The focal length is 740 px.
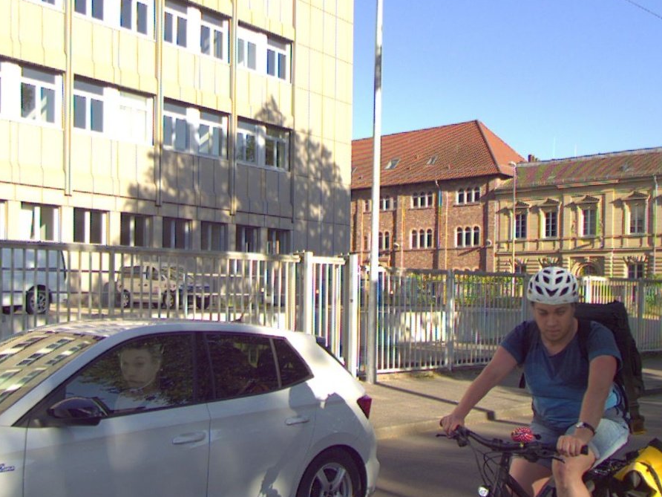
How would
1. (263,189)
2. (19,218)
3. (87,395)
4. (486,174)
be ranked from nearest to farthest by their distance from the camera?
(87,395) → (19,218) → (263,189) → (486,174)

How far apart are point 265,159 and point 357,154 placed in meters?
38.9

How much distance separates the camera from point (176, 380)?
4.17m

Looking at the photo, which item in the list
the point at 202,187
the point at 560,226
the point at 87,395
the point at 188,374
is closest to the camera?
the point at 188,374

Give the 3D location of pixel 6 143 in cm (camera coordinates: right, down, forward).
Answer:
(-1245, -389, 2731)

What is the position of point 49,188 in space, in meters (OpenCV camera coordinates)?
(-11.26, -2.34, 28.56)

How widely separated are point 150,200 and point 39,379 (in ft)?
97.7

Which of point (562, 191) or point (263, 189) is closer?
point (263, 189)

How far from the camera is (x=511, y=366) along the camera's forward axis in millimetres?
3390

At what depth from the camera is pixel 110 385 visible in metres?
4.71

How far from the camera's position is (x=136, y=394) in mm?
4249

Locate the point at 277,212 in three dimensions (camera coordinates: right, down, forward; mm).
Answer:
(-2930, -1797, 39276)

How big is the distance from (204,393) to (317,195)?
122 feet

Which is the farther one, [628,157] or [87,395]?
[628,157]

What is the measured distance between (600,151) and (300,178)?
33039 millimetres

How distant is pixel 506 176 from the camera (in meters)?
65.2

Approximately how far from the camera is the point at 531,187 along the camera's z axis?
204 feet

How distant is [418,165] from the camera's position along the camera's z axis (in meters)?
69.8

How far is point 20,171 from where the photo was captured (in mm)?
27584

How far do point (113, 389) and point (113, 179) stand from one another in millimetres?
27789

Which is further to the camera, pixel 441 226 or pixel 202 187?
pixel 441 226

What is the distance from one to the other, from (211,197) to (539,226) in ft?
113

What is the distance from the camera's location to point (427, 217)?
2682 inches
